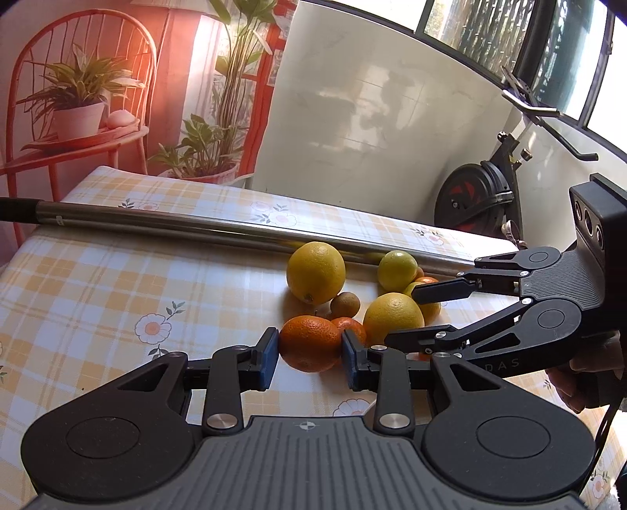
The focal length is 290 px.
how far is it the small orange mandarin at pixel (310,343) to the spot at (365,355)
Answer:
3.6 cm
How do the small orange mandarin at pixel (310,343) and the spot at (184,434) compare, which is closer to the camera?
Answer:
The spot at (184,434)
The spot at (365,355) and the spot at (376,333): which one is nearer to the camera?
Answer:
The spot at (365,355)
Could you estimate how far the spot at (552,239) is from the camera?
Answer:
98.5 cm
I need to know which of the spot at (233,132) and the spot at (142,48) is farther from the camera.
Answer:
The spot at (233,132)
Estimate depth: the spot at (481,252).
Answer:
50.5 cm
The spot at (552,239) and the spot at (233,132): distance?
Answer:
141.9 cm
How far do you reckon the spot at (184,434) is from the spot at (481,252)?
Answer:
58.7 cm
